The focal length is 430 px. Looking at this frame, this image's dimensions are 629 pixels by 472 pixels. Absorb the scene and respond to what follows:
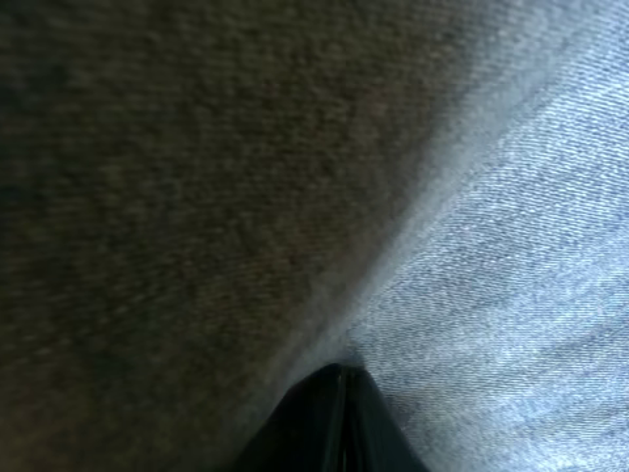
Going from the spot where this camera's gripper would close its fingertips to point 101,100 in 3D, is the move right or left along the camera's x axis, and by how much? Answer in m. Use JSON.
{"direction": "left", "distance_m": 0.033}

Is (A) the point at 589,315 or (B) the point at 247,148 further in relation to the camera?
(A) the point at 589,315

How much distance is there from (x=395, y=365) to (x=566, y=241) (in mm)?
47

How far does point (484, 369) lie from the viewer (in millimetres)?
102

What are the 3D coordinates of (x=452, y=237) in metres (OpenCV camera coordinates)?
(0.029, 0.000, 0.087)

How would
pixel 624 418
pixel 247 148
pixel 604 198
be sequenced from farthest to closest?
pixel 624 418 → pixel 604 198 → pixel 247 148

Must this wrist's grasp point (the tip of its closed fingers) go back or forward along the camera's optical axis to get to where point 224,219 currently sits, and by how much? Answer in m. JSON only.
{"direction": "back", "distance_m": 0.027}

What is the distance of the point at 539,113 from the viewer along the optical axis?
75 millimetres

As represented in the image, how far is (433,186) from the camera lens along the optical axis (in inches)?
3.13

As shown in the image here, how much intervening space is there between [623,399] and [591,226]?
62mm

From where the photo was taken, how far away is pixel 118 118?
0.057 metres

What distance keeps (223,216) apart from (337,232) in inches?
0.80

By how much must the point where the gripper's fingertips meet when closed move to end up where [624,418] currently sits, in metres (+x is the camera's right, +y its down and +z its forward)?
(0.083, 0.019, 0.021)

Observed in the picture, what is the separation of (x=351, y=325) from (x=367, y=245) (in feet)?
0.066

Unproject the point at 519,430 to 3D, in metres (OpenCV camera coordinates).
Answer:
(0.057, 0.054, 0.114)

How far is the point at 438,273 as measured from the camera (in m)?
0.090

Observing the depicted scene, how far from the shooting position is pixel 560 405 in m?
0.112

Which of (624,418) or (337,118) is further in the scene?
(624,418)

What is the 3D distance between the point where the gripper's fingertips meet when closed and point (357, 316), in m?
0.018

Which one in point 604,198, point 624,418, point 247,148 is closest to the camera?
point 247,148

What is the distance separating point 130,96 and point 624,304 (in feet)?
0.381

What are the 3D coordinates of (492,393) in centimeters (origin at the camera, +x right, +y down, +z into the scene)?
(4.6, 4.0, 10.5)

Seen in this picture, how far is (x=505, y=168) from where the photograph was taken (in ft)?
0.266

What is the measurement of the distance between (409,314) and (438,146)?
38 millimetres

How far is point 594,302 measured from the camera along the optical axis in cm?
9.8

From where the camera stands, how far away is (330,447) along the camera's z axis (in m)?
0.061
